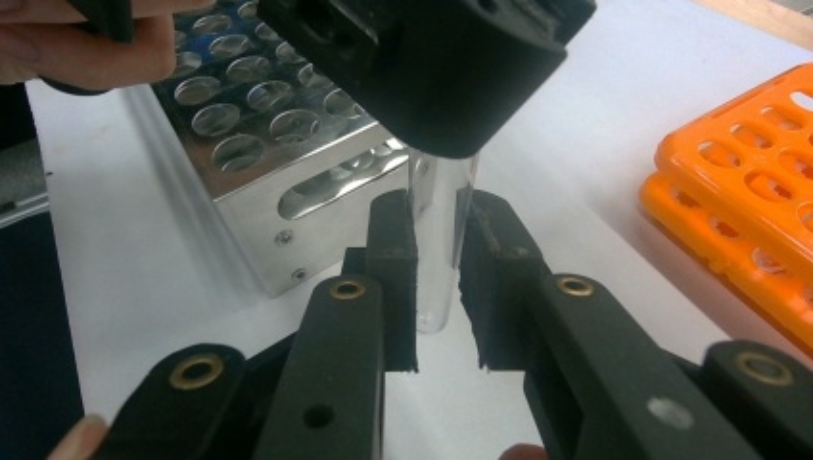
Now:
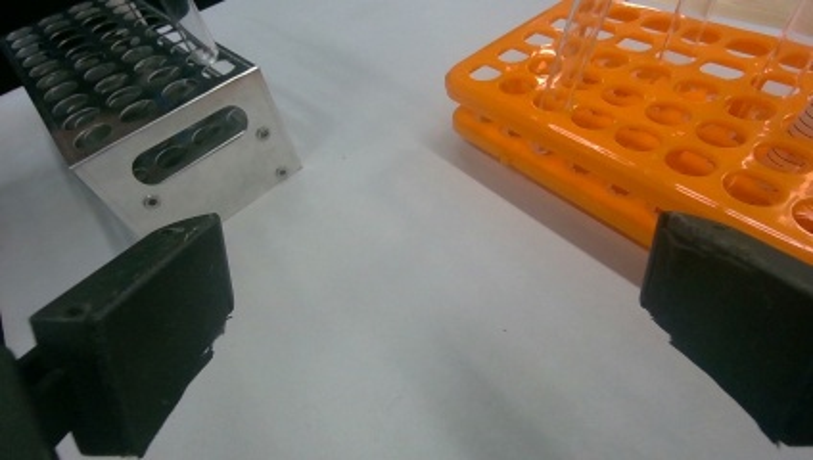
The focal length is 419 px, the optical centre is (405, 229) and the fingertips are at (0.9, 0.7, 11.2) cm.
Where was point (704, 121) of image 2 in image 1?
out of view
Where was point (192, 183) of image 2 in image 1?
[332, 217]
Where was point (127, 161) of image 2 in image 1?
[276, 194]
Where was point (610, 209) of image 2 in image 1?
out of view
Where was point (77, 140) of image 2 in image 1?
[216, 154]
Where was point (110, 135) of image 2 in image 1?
[261, 157]
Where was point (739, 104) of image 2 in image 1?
out of view
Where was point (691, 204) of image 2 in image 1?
out of view
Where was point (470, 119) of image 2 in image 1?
[663, 194]
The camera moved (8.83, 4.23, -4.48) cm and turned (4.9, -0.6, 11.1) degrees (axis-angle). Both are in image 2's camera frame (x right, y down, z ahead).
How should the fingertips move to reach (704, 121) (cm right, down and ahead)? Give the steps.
Match in image 1: out of view, so can't triangulate
Depth by eye ~ 17.7 cm
Right of the camera ~ 12.8 cm
Down from the camera ~ -4.6 cm
From the fingertips = (right, down, depth) - fingertips = (12.8, -4.6, 17.7) - (0.9, 0.7, 11.2) = (11.9, -5.3, 6.5) cm
Between the fingers? no
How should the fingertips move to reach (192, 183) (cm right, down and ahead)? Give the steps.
Match in image 1: (332, 217)
Lens distortion: small
Corrected for the turn = (332, 217) rotated by (-4.9, 0.6, -11.1) degrees = (339, 267)
Disparity in x = 339 - 192 = 147 px
Pixels from centre = 339 - 405 = -66 px
Depth = (focal length * move right - pixels from centre * move ahead) / disparity = (419 * 8.83 - (-66) * (-4.48)) / 147 = (3699.77 - 295.68) / 147 = 3404.09 / 147 = 23.2 cm
Right of the camera ~ -12.0 cm
Down from the camera ~ -2.6 cm
From the fingertips = (right, down, depth) - fingertips = (-12.0, -2.6, 23.2) - (0.9, 0.7, 11.2) = (-12.9, -3.3, 12.0) cm
Between the fingers? no
